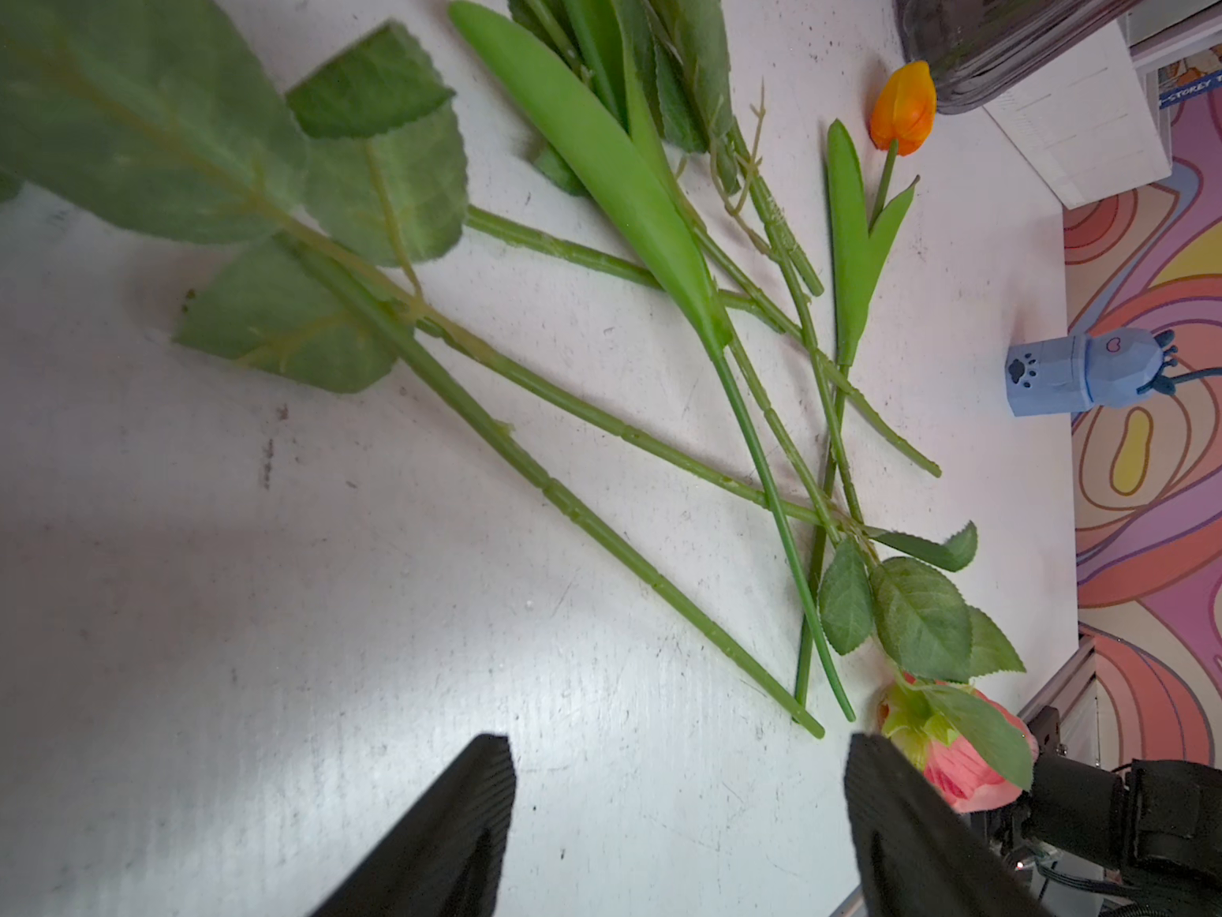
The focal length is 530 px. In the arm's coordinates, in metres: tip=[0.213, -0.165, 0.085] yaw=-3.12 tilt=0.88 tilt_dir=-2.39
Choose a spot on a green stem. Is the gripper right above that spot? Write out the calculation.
Green stem: at (323, 267)
Spot straight below the gripper: (498, 670)
Error right in the picture ~ -0.048 m
Error up in the picture ~ 0.090 m
Picture right, in the arm's axes = (cos(yaw), sin(yaw)) = (cos(-3.12), sin(-3.12)) = (-1.000, -0.022)
Picture up, in the arm's axes = (-sin(yaw), cos(yaw)) = (0.022, -1.000)
Move = error right * picture right + error up * picture up = -0.048 * (-1.000, -0.022) + 0.090 * (0.022, -1.000) = (0.050, -0.089) m
Goal = tip + move = (0.213, -0.165) + (0.050, -0.089) = (0.263, -0.254) m
Length of the move = sqrt(0.050**2 + (-0.089)**2) = 0.102 m
Lined up (within 0.02 m)? 0.102 >= 0.02, so no
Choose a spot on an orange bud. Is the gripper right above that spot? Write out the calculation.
Orange bud: at (902, 120)
Spot straight below the gripper: (498, 670)
Error right in the picture ~ 0.216 m
Error up in the picture ~ 0.242 m
Picture right, in the arm's axes = (cos(yaw), sin(yaw)) = (cos(-3.12), sin(-3.12)) = (-1.000, -0.022)
Picture up, in the arm's axes = (-sin(yaw), cos(yaw)) = (0.022, -1.000)
Move = error right * picture right + error up * picture up = 0.216 * (-1.000, -0.022) + 0.242 * (0.022, -1.000) = (-0.211, -0.247) m
Goal = tip + move = (0.213, -0.165) + (-0.211, -0.247) = (0.002, -0.412) m
Length of the move = sqrt((-0.211)**2 + (-0.247)**2) = 0.325 m
Lined up (within 0.02 m)? 0.325 >= 0.02, so no
